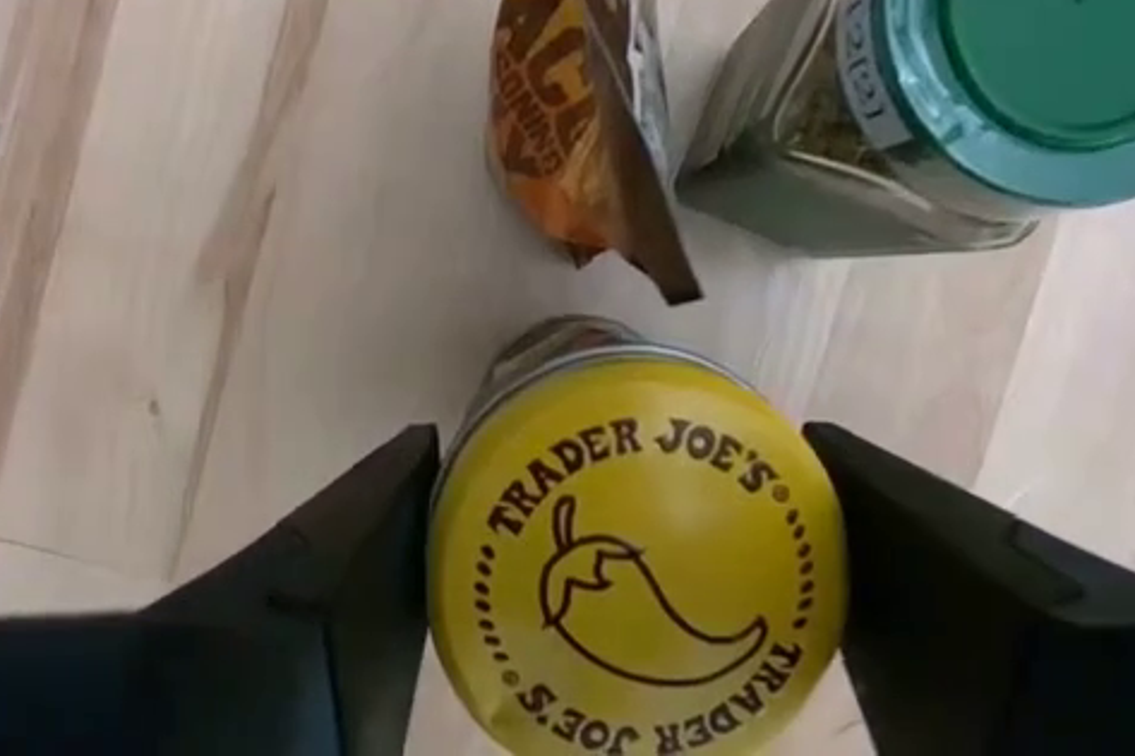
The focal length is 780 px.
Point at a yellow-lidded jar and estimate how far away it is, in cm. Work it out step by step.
Location: (634, 558)
Edge pixels: (428, 535), (845, 535)
Span in pixels = 845 - 428 = 417 px
True span ~ 4.5 cm
Distance = focal length * true span / span in pixels = 780 * 4.5 / 417 = 8.4 cm
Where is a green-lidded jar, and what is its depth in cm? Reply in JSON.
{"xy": [1001, 58], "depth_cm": 8.4}
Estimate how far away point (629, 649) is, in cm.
8.2
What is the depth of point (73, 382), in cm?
18.8
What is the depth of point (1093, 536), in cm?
19.9
